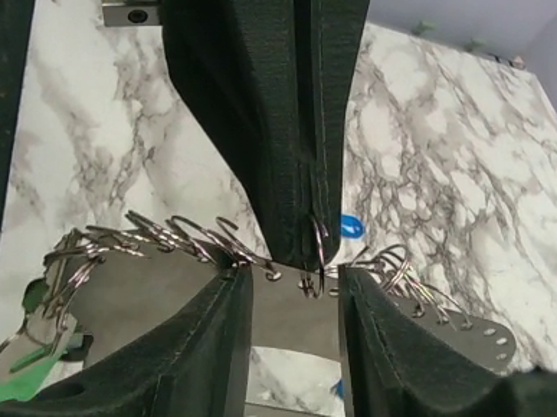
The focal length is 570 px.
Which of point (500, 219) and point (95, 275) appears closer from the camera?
point (95, 275)

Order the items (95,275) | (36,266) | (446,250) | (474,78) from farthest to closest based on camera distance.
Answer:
(474,78) → (446,250) → (36,266) → (95,275)

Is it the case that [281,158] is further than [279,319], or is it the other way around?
[279,319]

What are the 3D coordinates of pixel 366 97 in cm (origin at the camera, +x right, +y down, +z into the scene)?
(10.1, -12.8, 64.2)

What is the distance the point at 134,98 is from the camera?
1.645 ft

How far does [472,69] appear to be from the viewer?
783 mm

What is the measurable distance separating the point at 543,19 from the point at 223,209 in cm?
66.6

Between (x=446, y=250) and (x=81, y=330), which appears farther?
(x=446, y=250)

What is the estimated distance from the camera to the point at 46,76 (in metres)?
0.48

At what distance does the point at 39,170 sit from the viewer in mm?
425

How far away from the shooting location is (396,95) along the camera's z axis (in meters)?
0.67

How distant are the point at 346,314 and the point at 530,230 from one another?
0.57 m

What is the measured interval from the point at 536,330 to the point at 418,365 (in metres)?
0.52

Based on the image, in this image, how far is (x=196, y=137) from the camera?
0.50 m

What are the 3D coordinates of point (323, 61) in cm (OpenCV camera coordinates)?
(1.1, -3.6, 13.8)

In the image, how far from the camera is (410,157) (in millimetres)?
611

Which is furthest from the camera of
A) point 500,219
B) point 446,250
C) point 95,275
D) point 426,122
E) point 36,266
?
point 426,122

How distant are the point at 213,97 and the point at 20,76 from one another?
1.204 ft

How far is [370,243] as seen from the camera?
20.18 inches

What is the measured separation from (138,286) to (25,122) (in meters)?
0.34

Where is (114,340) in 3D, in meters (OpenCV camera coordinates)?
(-0.046, 0.037, 0.161)

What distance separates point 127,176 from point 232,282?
0.34 m

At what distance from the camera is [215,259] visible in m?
0.16
